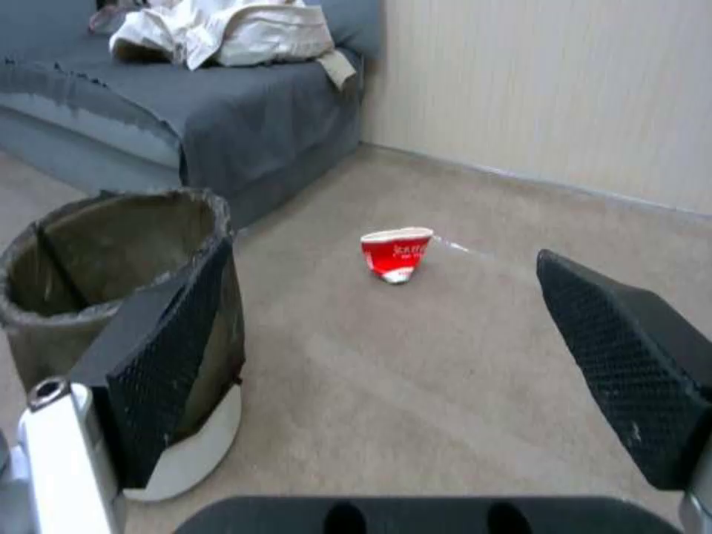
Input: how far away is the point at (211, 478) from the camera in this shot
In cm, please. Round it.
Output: Around 51 cm.
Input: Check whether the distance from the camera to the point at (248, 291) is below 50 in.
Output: Yep.
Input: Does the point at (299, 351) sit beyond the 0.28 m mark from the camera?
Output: Yep.
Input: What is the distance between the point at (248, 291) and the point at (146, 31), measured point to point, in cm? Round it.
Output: About 67 cm, straight-line.
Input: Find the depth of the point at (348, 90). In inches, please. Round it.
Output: Around 47 in.
